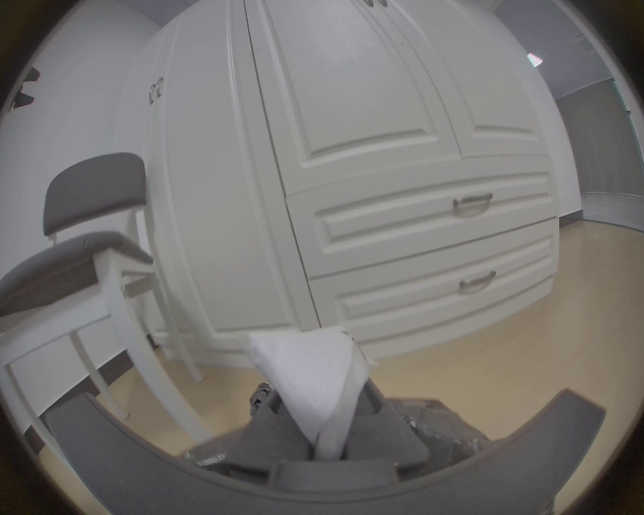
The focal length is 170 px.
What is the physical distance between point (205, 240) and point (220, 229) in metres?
0.061

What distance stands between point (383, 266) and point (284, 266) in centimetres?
21.8

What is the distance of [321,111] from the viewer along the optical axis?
304 millimetres

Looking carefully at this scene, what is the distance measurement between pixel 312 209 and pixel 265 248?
137 mm

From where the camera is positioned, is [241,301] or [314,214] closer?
[314,214]

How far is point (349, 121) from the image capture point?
0.996ft

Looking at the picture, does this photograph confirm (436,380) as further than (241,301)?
No

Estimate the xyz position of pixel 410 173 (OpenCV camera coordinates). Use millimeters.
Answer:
(178, -170, 309)

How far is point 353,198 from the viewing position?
336 millimetres

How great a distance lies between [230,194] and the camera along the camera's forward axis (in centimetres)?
36.6

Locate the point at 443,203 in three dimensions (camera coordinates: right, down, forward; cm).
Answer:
(25.3, -11.3, 31.2)

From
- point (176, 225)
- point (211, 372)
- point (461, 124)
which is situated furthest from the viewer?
point (211, 372)

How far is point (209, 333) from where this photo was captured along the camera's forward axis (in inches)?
18.34

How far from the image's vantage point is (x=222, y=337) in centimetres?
46.1

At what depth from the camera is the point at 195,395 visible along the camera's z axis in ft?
1.217

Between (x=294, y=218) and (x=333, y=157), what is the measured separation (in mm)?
148

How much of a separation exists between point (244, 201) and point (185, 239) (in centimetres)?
22.4

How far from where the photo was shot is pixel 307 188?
1.125ft

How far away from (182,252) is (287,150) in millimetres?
399

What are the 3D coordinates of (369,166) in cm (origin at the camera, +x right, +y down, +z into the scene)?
(9.5, -18.3, 31.9)

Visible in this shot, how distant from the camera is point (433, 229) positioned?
32.6 centimetres

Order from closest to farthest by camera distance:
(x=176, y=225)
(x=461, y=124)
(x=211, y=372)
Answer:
1. (x=461, y=124)
2. (x=176, y=225)
3. (x=211, y=372)

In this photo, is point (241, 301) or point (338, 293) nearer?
point (338, 293)
